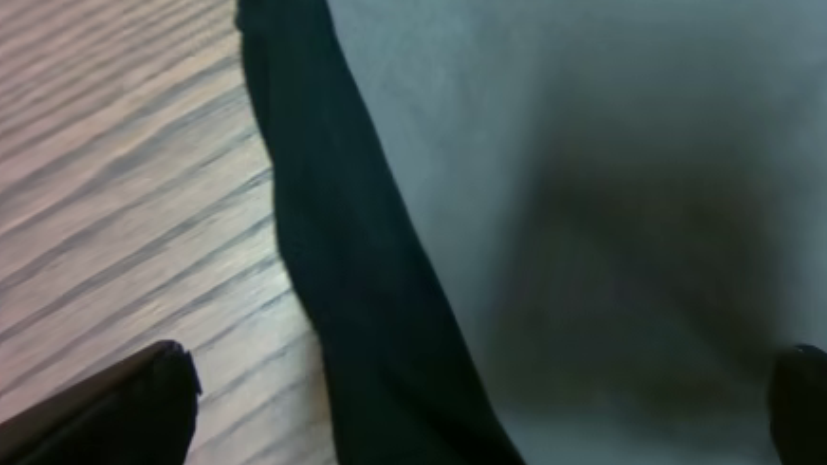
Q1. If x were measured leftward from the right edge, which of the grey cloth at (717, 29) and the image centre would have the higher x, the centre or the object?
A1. the centre

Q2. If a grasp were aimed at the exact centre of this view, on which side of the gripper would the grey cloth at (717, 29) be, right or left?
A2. right

